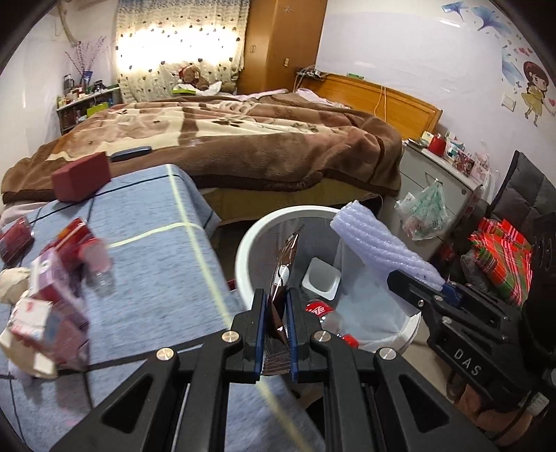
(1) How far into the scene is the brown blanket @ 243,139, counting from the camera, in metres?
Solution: Around 0.61 m.
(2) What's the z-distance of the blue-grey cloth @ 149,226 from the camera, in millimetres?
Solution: Somewhere near 248 mm.
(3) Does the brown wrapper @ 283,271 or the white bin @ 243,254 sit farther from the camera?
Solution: My answer is the white bin.
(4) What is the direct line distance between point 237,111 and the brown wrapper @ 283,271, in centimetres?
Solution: They're about 116 cm apart.
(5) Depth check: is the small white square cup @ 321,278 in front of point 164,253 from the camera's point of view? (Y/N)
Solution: N
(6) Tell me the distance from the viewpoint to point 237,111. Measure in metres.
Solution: It's about 1.00 m away.
